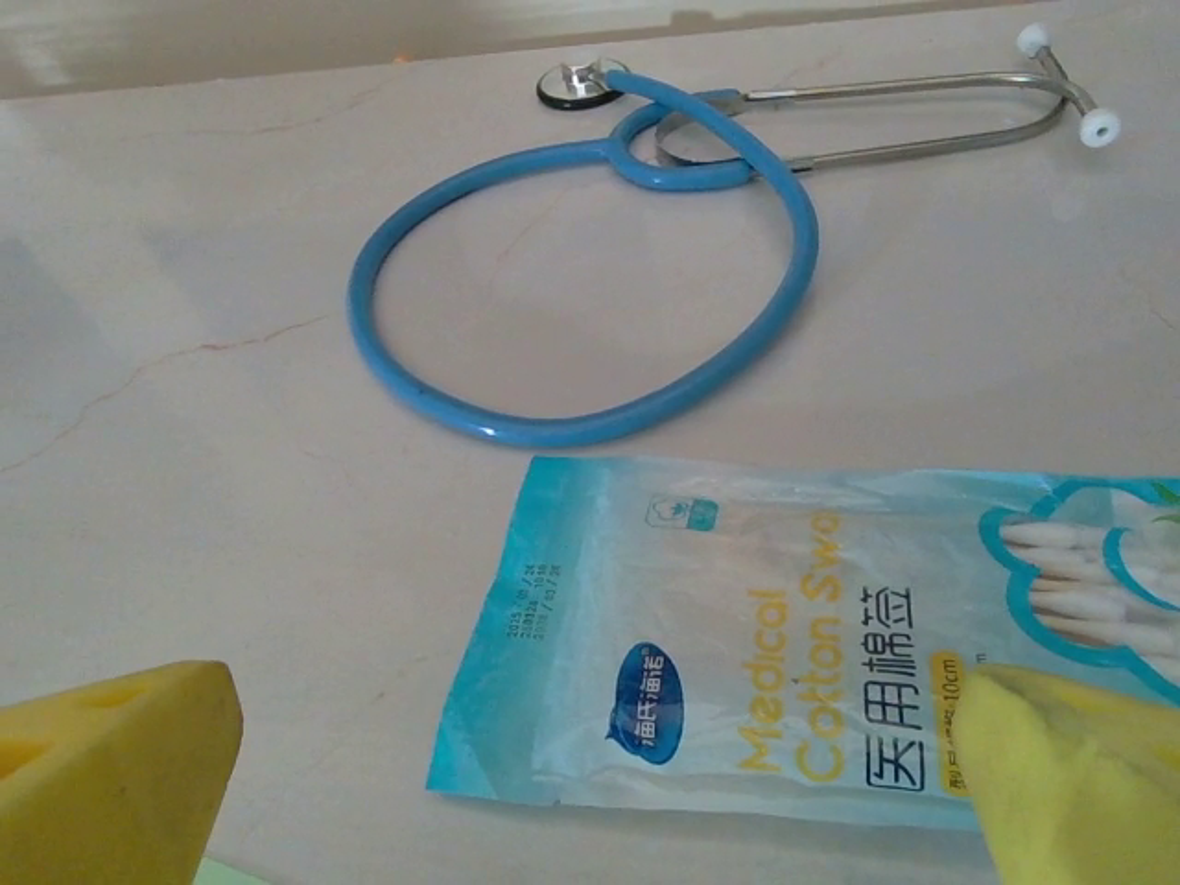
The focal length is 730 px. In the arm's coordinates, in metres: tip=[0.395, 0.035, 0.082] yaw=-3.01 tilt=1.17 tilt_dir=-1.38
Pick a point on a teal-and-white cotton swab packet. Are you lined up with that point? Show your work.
Teal-and-white cotton swab packet: at (791, 644)
Going straight down, the gripper lands at: (639, 815)
Gap right in the image ≈ 0.033 m
Gap up in the image ≈ 0.031 m
Image right, in the arm's axes = (cos(yaw), sin(yaw)) = (cos(-3.01), sin(-3.01)) = (-0.991, -0.131)
Image up, in the arm's axes = (-sin(yaw), cos(yaw)) = (0.131, -0.991)
Move = gap right × image right + gap up × image up = 0.033 × (-0.991, -0.131) + 0.031 × (0.131, -0.991) = (-0.029, -0.035) m
Target = tip + move = (0.395, 0.035) + (-0.029, -0.035) = (0.366, 0.000) m
Distance to move = √((-0.029)² + (-0.035)²) = 0.045 m
Lined up (within 0.02 m)? 0.045 ≥ 0.02, so no
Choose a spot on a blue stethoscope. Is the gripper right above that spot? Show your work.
Blue stethoscope: at (611, 152)
Going straight down, the gripper lands at: (639, 815)
Gap right in the image ≈ -0.001 m
Gap up in the image ≈ 0.251 m
Image right, in the arm's axes = (cos(yaw), sin(yaw)) = (cos(-3.01), sin(-3.01)) = (-0.991, -0.131)
Image up, in the arm's axes = (-sin(yaw), cos(yaw)) = (0.131, -0.991)
Move = gap right × image right + gap up × image up = -0.001 × (-0.991, -0.131) + 0.251 × (0.131, -0.991) = (0.034, -0.249) m
Target = tip + move = (0.395, 0.035) + (0.034, -0.249) = (0.429, -0.214) m
Distance to move = √(0.034² + (-0.249)²) = 0.251 m
Lined up (within 0.02 m)? 0.251 ≥ 0.02, so no
